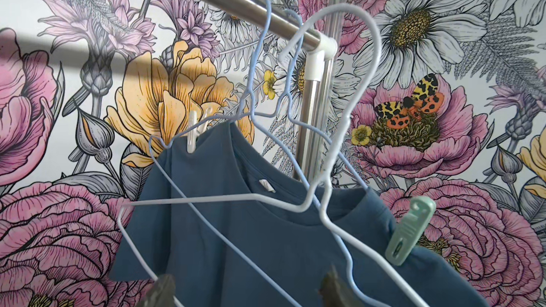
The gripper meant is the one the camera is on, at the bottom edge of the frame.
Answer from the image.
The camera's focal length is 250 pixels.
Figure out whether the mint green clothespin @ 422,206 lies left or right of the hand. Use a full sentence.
The side of the gripper that the mint green clothespin @ 422,206 is on is the right.

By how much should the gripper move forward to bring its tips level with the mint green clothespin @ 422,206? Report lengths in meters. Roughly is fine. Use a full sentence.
Projected onto the approach axis, the distance from the fingertips to the mint green clothespin @ 422,206 comes to 0.06 m.

